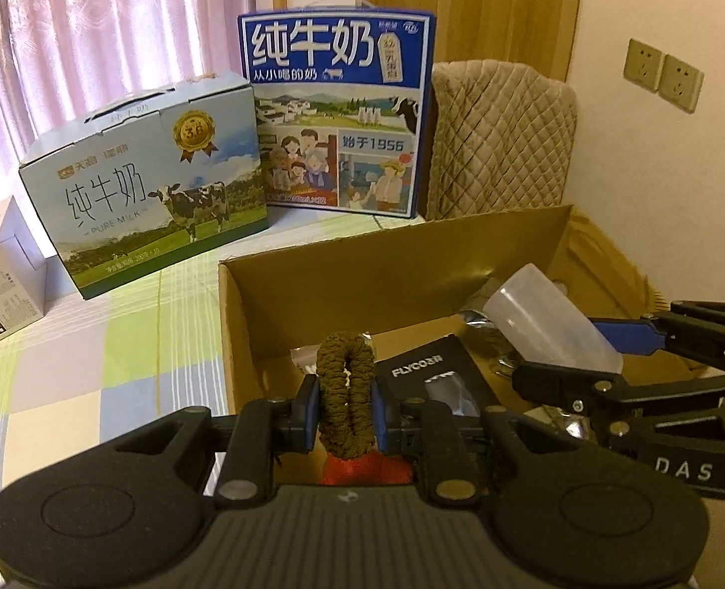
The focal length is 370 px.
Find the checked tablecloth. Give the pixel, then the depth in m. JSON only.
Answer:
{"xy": [85, 365], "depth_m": 0.323}

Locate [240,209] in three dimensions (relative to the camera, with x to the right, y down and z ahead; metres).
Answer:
(-0.153, -0.108, 0.443)

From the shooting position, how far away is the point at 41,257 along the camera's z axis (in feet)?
1.335

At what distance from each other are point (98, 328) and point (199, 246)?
16.9 centimetres

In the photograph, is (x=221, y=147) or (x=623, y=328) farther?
(x=221, y=147)

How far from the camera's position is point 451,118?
1.727 ft

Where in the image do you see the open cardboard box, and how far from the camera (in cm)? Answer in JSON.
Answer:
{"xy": [319, 286], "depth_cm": 29.7}

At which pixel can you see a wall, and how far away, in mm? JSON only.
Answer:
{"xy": [658, 176], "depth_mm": 529}

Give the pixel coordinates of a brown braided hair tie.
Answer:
(347, 393)

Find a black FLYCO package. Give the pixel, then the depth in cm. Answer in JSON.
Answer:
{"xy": [439, 380], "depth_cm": 28.7}

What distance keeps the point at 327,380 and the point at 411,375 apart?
15.8 centimetres

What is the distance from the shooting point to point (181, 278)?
0.419 metres

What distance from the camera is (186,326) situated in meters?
0.371

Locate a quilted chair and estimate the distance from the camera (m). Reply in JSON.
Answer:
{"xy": [498, 142], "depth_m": 0.596}

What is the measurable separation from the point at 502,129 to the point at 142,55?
3.757 feet

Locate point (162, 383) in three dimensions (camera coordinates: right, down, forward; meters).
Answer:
(-0.196, 0.088, 0.321)

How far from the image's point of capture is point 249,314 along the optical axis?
0.292m

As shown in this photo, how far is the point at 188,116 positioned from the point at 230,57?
37.28 inches

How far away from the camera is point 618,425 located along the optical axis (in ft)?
0.309

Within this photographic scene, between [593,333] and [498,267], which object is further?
[498,267]

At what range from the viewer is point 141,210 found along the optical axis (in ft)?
1.192

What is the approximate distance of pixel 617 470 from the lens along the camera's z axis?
0.057 metres
